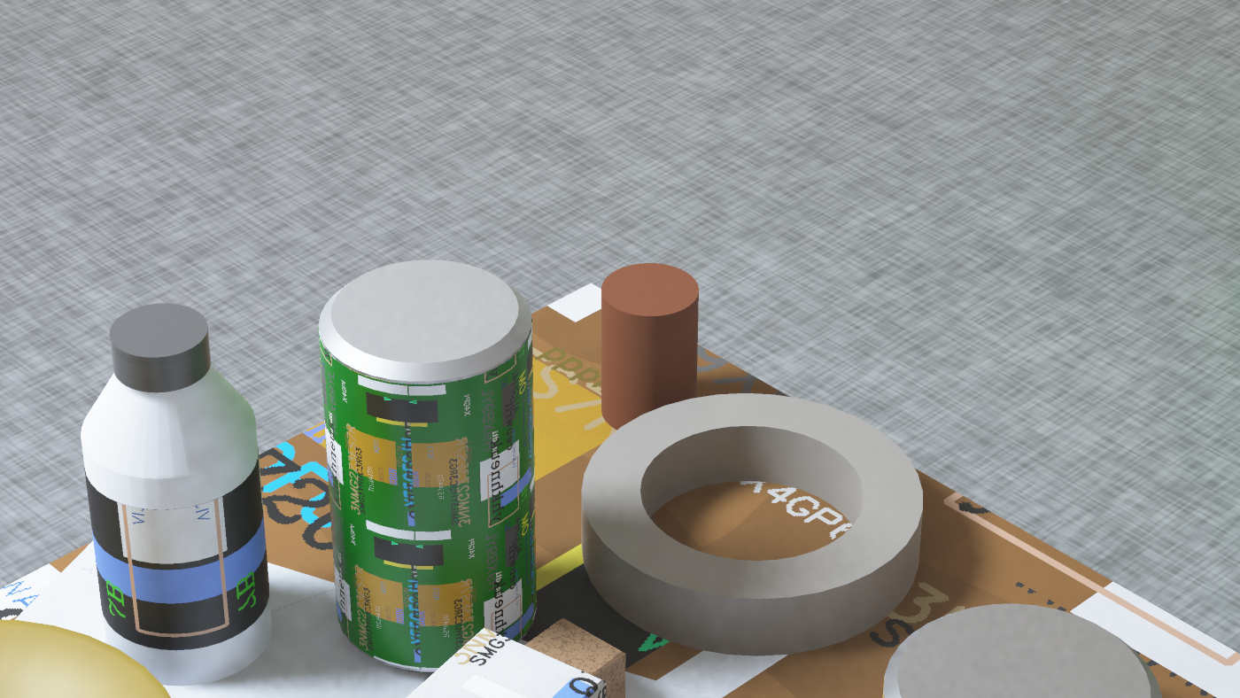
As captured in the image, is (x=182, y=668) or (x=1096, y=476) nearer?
(x=182, y=668)

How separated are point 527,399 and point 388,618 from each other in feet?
0.28

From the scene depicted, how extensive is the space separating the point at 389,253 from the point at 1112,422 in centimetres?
63.4

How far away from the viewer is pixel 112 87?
2.78 metres

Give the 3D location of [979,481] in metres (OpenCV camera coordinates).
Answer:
(0.275, 0.101, 2.278)

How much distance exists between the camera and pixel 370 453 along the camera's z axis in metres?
0.92

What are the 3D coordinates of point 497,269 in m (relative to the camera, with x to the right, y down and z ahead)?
(-0.104, -0.067, 2.523)

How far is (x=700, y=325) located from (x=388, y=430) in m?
1.55

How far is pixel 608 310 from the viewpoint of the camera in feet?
3.46

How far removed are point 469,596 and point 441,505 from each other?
0.127ft

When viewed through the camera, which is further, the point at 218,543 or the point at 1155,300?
the point at 1155,300

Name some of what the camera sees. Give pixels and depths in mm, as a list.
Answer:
- cylinder [647, 340]: 1052 mm

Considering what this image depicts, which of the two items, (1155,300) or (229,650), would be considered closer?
(229,650)

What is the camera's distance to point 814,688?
0.96 meters

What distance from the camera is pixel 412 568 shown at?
3.069ft

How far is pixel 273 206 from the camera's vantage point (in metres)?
2.61

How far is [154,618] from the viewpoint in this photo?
94.4 cm

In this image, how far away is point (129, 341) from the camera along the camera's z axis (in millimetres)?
909
